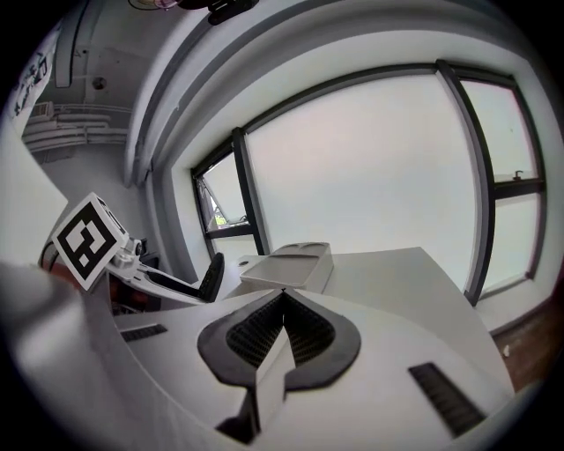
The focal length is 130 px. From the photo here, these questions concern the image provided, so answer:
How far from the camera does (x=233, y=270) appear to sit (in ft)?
1.988

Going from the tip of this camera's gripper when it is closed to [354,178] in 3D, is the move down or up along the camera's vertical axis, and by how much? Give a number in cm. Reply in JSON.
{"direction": "up", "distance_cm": 33.5}

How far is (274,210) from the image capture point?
1.046 metres

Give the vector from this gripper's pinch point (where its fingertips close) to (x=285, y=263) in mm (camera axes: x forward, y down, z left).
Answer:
(263, 58, -10)

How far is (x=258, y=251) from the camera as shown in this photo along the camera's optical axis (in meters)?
1.104

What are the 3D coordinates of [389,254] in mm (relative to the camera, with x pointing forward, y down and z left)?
(400, 105, -382)

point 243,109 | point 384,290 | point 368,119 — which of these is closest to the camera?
point 384,290

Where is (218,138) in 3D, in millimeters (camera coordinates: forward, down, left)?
(1036, -801, 603)

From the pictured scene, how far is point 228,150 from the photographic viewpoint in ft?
3.550

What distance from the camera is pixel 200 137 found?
0.913 metres

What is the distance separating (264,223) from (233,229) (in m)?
0.384

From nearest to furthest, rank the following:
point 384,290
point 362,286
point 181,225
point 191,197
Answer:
point 384,290
point 362,286
point 181,225
point 191,197

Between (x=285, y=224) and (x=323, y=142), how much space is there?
0.643m

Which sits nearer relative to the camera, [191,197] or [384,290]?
[384,290]

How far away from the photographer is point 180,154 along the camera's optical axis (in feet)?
3.451

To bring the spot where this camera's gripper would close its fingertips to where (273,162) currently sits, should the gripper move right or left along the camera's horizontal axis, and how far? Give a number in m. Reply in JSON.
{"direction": "left", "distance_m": 0.072}

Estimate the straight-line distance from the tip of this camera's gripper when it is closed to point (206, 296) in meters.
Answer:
0.111

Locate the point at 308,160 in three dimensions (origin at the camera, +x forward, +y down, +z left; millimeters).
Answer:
(834, -432, -167)

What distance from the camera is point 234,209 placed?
4.459 feet

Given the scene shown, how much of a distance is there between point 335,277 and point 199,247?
1634 mm

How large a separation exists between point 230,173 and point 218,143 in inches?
13.14

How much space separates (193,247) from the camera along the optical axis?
4.626 ft

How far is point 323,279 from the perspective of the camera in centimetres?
34.3

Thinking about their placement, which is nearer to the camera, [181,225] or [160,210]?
[181,225]

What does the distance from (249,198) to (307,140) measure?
611 millimetres

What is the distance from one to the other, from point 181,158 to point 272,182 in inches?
41.56

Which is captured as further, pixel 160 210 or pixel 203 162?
pixel 160 210
